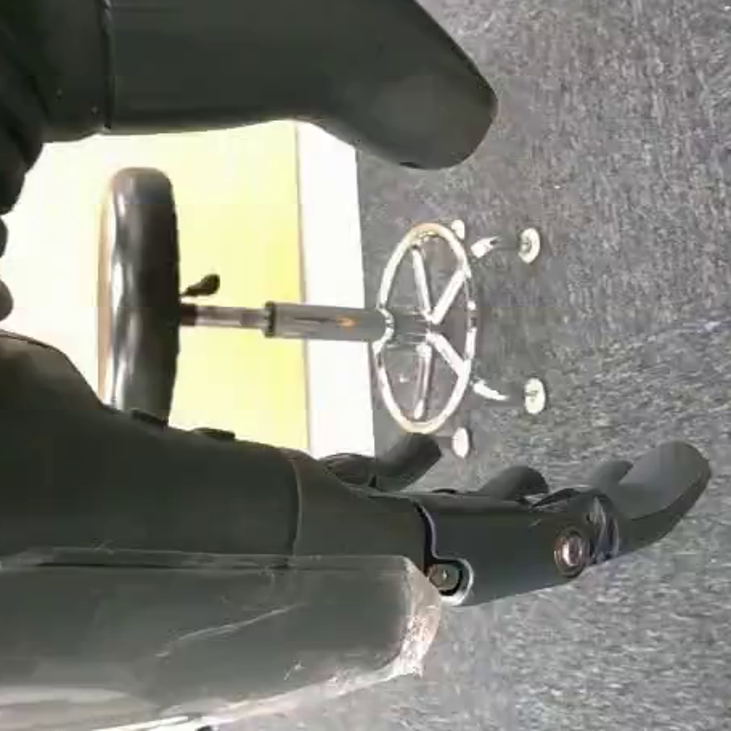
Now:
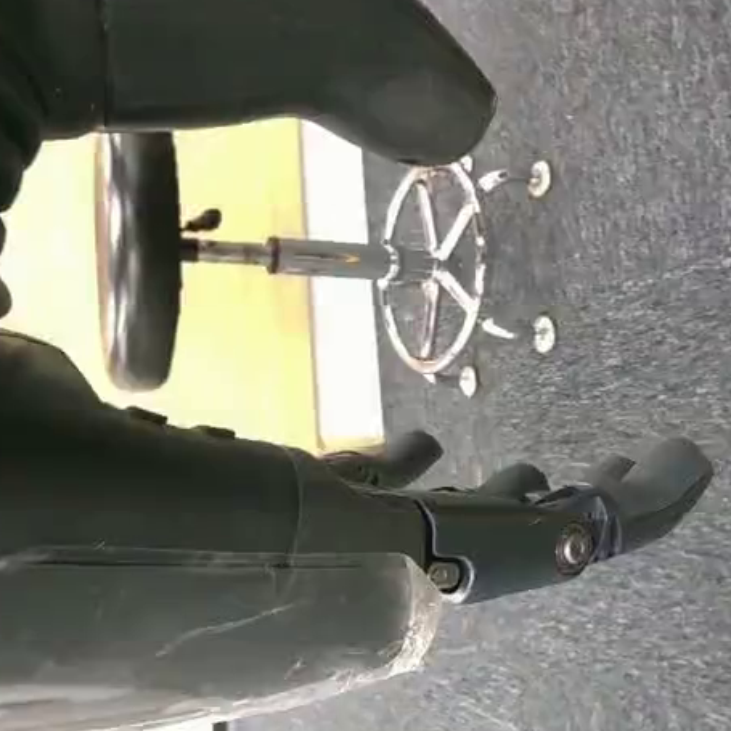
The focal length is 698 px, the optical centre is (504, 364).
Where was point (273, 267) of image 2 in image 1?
[270, 331]
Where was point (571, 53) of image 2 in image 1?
[557, 127]
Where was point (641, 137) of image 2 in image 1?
[625, 206]
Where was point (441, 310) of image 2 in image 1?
[434, 373]
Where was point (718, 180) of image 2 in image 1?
[699, 248]
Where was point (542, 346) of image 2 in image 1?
[532, 407]
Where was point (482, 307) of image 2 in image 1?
[474, 370]
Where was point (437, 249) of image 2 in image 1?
[431, 313]
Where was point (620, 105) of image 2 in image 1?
[605, 176]
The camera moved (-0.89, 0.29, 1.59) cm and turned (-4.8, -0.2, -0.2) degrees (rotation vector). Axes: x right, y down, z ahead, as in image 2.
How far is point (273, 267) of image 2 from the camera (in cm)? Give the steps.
Same point in image 1: (270, 331)
Lens distortion: small
Without the rotation = (270, 331) rotated by (4.8, 0.2, 0.2) degrees = (271, 271)
Shift in y = 271 - 267 = 4 px, too small to triangulate
Estimated depth ≈ 85.7 cm
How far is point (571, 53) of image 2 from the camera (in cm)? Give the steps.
Same point in image 1: (557, 127)
Lens distortion: small
Without the rotation = (557, 127) rotated by (4.8, 0.2, 0.2) degrees = (562, 60)
Shift in x = 562 - 571 = -9 px, too small to triangulate
Estimated depth ≈ 84.5 cm
